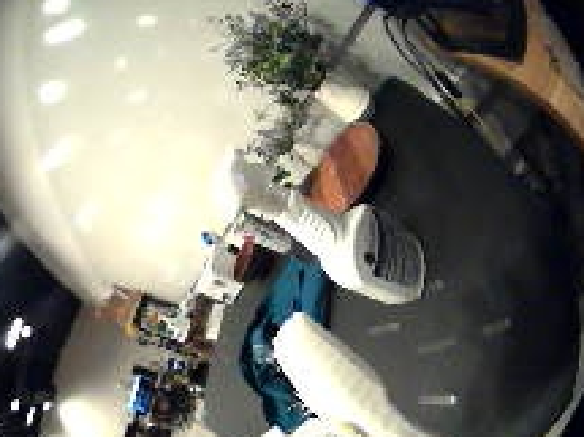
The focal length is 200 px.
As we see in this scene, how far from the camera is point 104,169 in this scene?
82.0cm

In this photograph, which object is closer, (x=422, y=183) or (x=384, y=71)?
(x=422, y=183)

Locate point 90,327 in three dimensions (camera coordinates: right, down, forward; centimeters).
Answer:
(-500.8, 283.8, 318.5)

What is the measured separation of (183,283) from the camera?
168.6 centimetres

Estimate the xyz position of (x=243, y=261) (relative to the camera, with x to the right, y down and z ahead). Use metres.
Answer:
(-0.189, 0.173, 0.787)

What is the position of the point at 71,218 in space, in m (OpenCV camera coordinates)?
(-1.772, -0.030, 1.068)

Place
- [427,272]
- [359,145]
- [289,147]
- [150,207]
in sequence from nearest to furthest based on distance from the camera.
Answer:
[427,272] → [359,145] → [289,147] → [150,207]

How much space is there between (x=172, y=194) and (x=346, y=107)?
92.2 centimetres

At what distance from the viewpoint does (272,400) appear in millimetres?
335

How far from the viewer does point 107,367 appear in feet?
9.32

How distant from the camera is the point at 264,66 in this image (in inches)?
15.88

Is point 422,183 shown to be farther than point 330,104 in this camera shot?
No

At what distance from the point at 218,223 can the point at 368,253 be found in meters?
1.05

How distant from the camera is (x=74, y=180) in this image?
2.737ft

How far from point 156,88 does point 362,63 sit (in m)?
0.72

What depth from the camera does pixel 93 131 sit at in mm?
659

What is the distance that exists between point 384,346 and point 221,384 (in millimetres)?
685

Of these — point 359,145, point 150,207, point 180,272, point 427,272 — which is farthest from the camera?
point 180,272

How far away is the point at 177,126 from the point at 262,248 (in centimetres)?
60.7

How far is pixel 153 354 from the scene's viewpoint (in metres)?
3.70

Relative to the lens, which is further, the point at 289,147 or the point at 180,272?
the point at 180,272

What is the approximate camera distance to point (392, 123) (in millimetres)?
438

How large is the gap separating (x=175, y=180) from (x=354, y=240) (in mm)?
980
